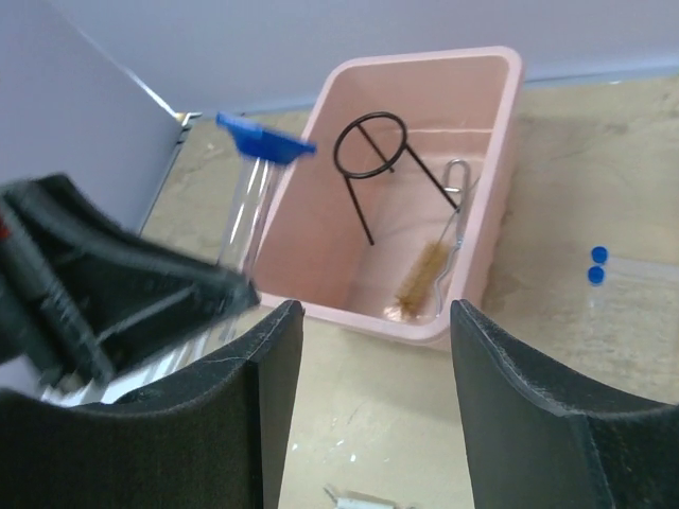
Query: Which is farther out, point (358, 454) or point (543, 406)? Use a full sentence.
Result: Seen from the camera, of point (358, 454) and point (543, 406) the further one is point (358, 454).
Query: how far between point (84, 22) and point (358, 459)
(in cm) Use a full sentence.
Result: The estimated distance from point (358, 459) to point (84, 22) is 76 cm.
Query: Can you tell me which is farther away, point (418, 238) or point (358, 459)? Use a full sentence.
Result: When point (418, 238) and point (358, 459) are compared by camera distance, the farther is point (418, 238).
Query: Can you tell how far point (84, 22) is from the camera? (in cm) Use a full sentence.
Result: From the lens, point (84, 22) is about 75 cm away.
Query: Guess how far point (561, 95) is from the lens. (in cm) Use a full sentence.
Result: The image puts point (561, 95) at a depth of 54 cm.
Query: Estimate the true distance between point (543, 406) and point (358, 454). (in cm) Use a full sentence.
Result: Taking depth into account, point (543, 406) and point (358, 454) are 44 cm apart.
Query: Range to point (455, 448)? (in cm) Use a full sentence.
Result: The camera sees point (455, 448) at a depth of 42 cm.
